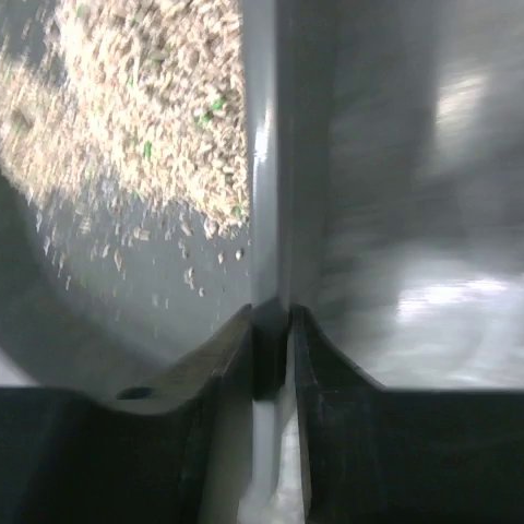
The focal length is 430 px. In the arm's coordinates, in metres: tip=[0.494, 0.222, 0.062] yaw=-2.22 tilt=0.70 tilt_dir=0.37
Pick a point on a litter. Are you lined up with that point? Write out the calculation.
Litter: pixel (142, 98)
Spot straight below the gripper: (334, 265)
Offset right in the picture ≈ -0.093 m
Offset up in the picture ≈ 0.058 m
Picture right, in the arm's axes = (cos(yaw), sin(yaw)) = (cos(-2.22), sin(-2.22)) = (-0.605, -0.797)
Picture up, in the arm's axes = (-sin(yaw), cos(yaw)) = (0.797, -0.605)
Move = offset right × picture right + offset up × picture up = -0.093 × (-0.605, -0.797) + 0.058 × (0.797, -0.605) = (0.102, 0.039) m
Goal = tip + move = (0.494, 0.222) + (0.102, 0.039) = (0.596, 0.261) m
Length of the move = √(0.102² + 0.039²) = 0.109 m
Lined up (within 0.02 m)? 0.109 ≥ 0.02, so no
